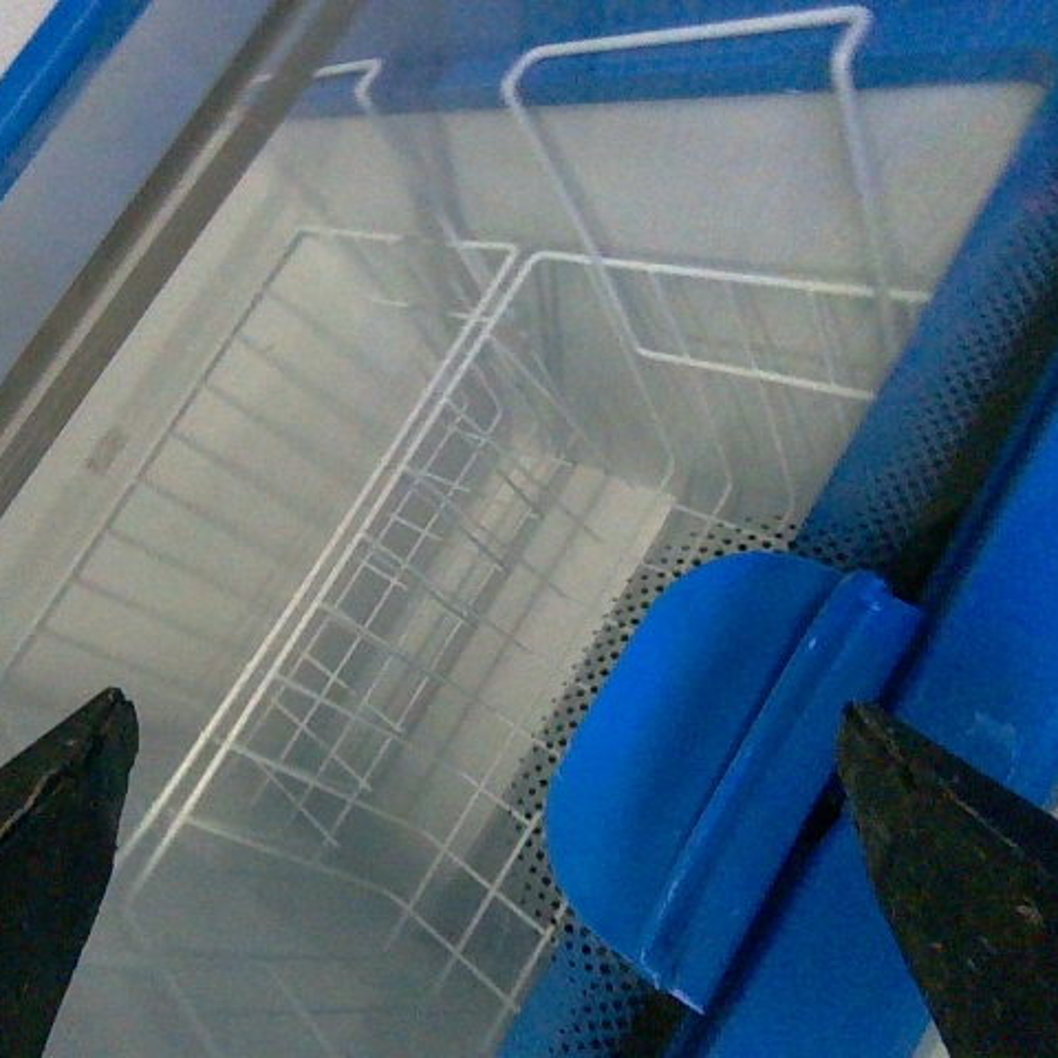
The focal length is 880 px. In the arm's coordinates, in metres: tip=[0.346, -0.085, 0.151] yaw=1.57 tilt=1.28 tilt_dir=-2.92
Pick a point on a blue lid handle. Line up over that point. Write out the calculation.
Blue lid handle: at (739, 770)
Going straight down, the gripper lands at: (670, 869)
Offset right in the picture ≈ 0.014 m
Offset up in the picture ≈ 0.012 m
Picture right, in the arm's axes = (cos(yaw), sin(yaw)) = (cos(1.57), sin(1.57)) = (0.001, 1.000)
Picture up, in the arm's axes = (-sin(yaw), cos(yaw)) = (-1.000, 0.001)
Move = offset right × picture right + offset up × picture up = 0.014 × (0.001, 1.000) + 0.012 × (-1.000, 0.001) = (-0.012, 0.014) m
New position = tip + move = (0.346, -0.085) + (-0.012, 0.014) = (0.334, -0.071) m
Length of the move = √((-0.012)² + 0.014²) = 0.018 m
Lined up before moving (within 0.02 m)? 0.018 < 0.02, so yes
